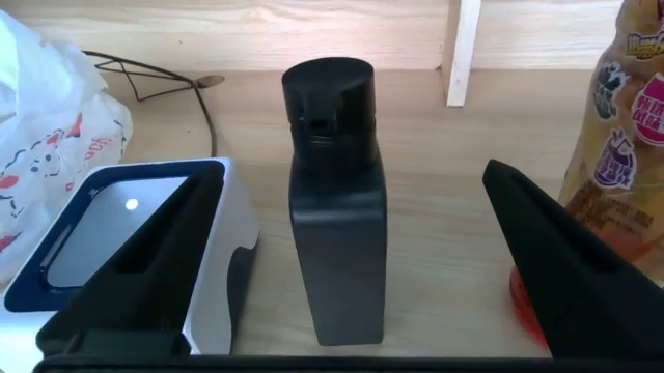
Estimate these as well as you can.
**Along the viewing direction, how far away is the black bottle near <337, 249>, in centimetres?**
About 12.8 centimetres

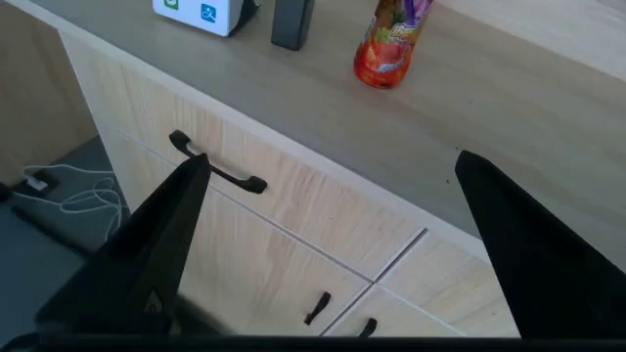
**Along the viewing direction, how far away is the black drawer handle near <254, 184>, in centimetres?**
About 36.9 centimetres

